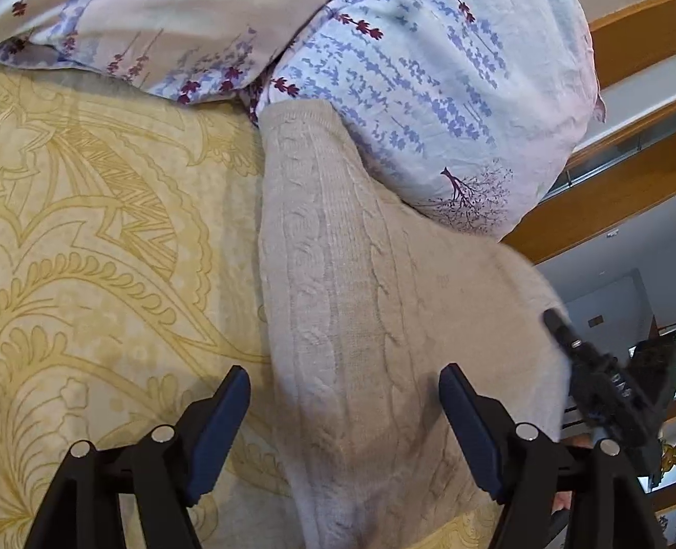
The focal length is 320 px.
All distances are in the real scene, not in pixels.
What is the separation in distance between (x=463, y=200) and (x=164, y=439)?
30.1 centimetres

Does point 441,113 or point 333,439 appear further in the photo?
point 441,113

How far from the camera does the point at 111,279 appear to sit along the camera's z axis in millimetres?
99

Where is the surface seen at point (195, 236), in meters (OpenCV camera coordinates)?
(-0.065, -0.018, 0.134)

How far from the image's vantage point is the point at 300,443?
97 mm

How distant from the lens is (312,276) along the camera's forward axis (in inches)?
4.76

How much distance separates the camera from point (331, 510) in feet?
0.282

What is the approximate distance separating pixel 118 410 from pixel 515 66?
0.339 m

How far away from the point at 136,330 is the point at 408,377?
0.106 metres

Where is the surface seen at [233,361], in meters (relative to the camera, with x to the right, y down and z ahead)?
(-0.044, 0.036, 0.124)

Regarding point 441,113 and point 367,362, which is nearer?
point 367,362

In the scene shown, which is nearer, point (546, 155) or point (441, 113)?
point (441, 113)

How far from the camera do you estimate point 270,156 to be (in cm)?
16.0

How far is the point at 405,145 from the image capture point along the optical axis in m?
0.220

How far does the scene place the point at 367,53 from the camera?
0.168m

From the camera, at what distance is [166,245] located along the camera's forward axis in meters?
0.122

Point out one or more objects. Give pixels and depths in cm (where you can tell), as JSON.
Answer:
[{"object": "beige cable-knit sweater", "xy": [358, 326]}, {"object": "yellow patterned bedspread", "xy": [75, 286], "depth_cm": 8.7}]
